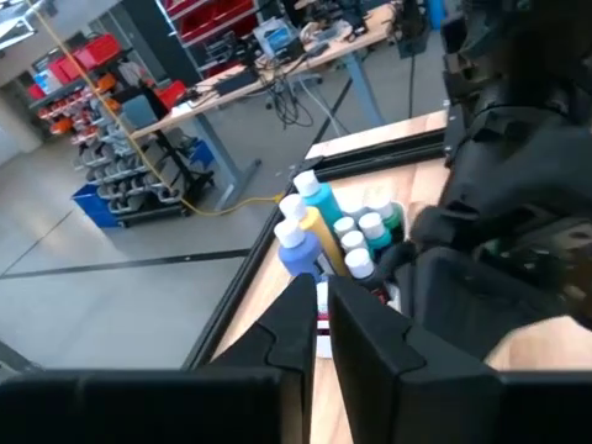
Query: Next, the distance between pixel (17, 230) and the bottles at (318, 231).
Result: 18.5 feet
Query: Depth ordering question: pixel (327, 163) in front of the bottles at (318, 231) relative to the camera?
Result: no
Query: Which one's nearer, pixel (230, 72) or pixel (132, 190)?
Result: pixel (230, 72)
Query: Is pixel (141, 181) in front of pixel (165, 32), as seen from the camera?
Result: yes
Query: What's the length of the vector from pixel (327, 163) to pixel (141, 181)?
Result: 8.9 feet
